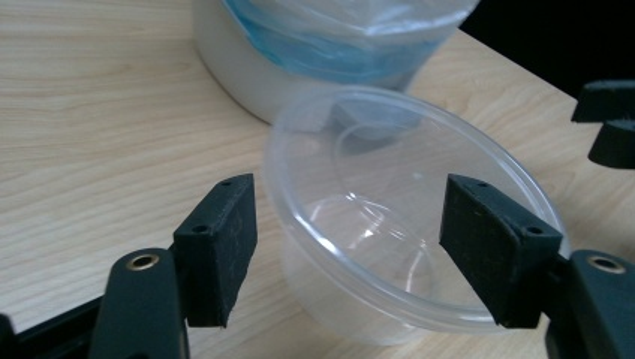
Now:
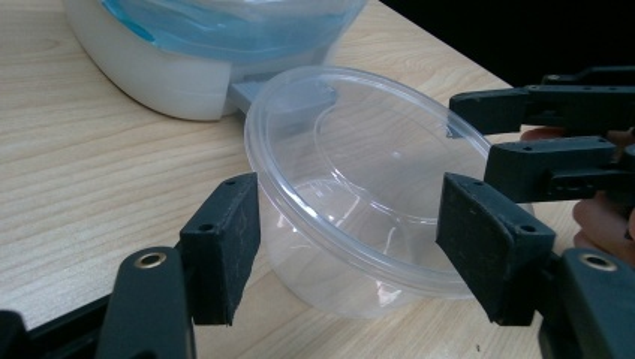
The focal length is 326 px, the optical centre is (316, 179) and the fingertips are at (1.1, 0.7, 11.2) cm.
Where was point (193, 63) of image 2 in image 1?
[311, 84]
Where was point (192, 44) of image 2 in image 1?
[314, 68]
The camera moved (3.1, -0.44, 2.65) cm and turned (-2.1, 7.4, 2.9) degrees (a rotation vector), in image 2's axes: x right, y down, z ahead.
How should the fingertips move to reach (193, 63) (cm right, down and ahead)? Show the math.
Match in image 1: (311, 84)
Lens distortion: small
Without the rotation = (311, 84) rotated by (2.1, -7.4, -2.9) degrees = (263, 71)
Disparity in x = 263 - 193 = 70 px
Pixels from centre = 263 - 316 = -53 px
Depth = (focal length * move right - pixels from centre * move ahead) / disparity = (326 * 3.1 - (-53) * 2.65) / 70 = (1010.6 - (-140.45)) / 70 = 1151.05 / 70 = 16.4 cm
Right of the camera = (x - centre x) * depth / focal length = (193 - 316) * 16.4 / 326 = -6.2 cm
Down from the camera = (y - centre y) * depth / focal length = (63 - 179) * 16.4 / 326 = -5.8 cm
Offset = (right, down, depth) - fingertips = (-6.2, -5.8, 16.4) - (1.1, 0.7, 11.2) = (-7.3, -6.5, 5.2) cm
Would closing now pinch that exact spot? no
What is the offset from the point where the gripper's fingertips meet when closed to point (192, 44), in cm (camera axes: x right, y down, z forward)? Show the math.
Match in image 1: (314, 68)
Lens distortion: small
Without the rotation = (314, 68) rotated by (2.1, -7.4, -2.9) degrees = (265, 55)
Disparity in x = 265 - 192 = 73 px
Pixels from centre = 265 - 316 = -51 px
Depth = (focal length * move right - pixels from centre * move ahead) / disparity = (326 * 3.1 - (-51) * 2.65) / 73 = (1010.6 - (-135.15)) / 73 = 1145.75 / 73 = 15.7 cm
Right of the camera = (x - centre x) * depth / focal length = (192 - 316) * 15.7 / 326 = -6.0 cm
Down from the camera = (y - centre y) * depth / focal length = (44 - 179) * 15.7 / 326 = -6.5 cm
Offset = (right, down, depth) - fingertips = (-6.0, -6.5, 15.7) - (1.1, 0.7, 11.2) = (-7.1, -7.2, 4.5) cm
Would closing now pinch that exact spot? no
